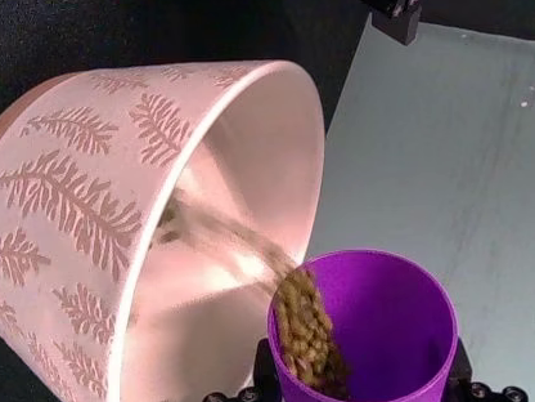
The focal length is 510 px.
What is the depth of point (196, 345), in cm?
21.0
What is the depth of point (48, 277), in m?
0.125
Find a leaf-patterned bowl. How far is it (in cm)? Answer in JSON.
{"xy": [59, 199], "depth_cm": 12.8}
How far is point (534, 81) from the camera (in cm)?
75.4
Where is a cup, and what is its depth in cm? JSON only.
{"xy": [367, 356], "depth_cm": 16.8}
